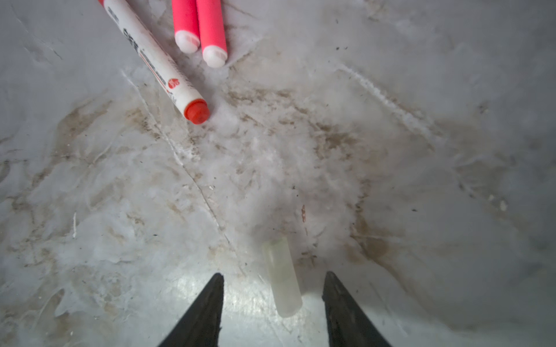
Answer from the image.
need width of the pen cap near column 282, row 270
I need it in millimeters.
17 millimeters

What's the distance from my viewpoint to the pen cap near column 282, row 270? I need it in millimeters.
117 millimeters

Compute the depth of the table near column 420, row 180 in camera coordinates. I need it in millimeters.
104 millimeters

